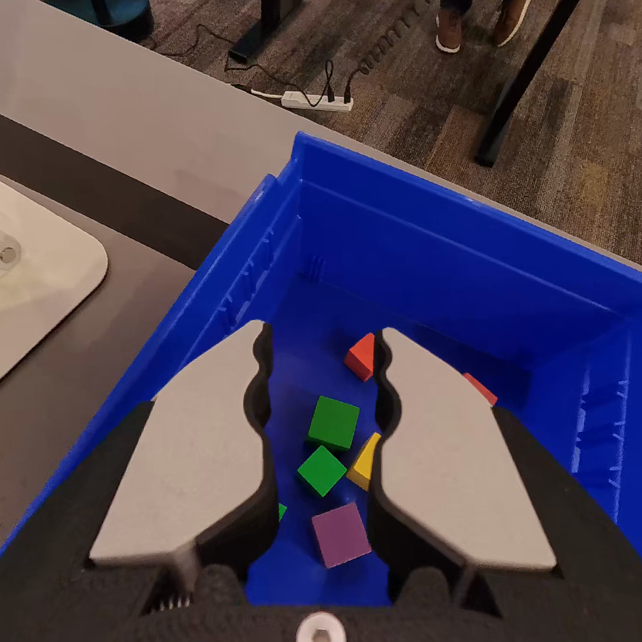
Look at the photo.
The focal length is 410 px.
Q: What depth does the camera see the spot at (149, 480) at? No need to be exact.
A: 3 in.
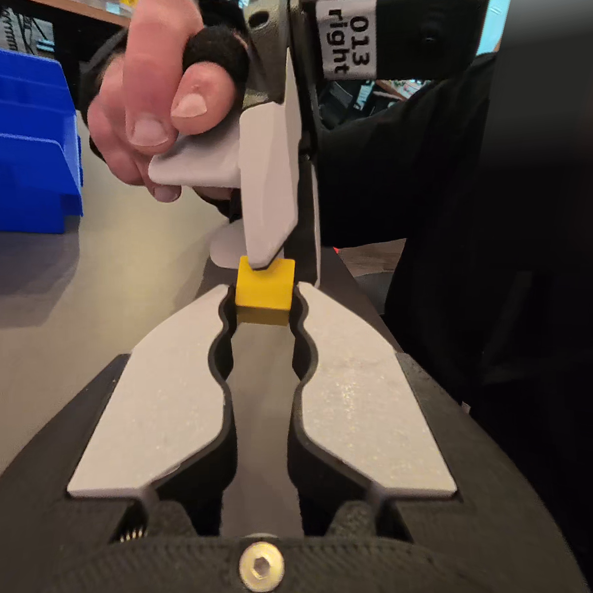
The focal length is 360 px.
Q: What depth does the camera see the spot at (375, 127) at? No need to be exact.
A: 17 in.
